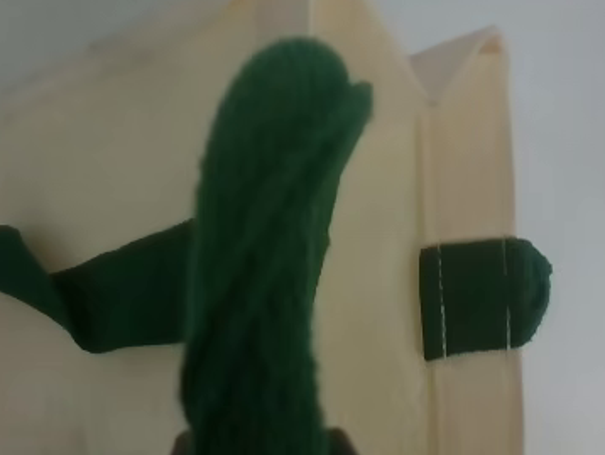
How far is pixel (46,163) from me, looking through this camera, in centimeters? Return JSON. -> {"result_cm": 47.5}
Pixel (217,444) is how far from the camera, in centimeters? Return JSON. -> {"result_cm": 9.2}
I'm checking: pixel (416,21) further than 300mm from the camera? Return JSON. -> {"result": true}
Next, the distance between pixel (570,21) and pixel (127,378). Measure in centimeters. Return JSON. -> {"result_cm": 31.3}
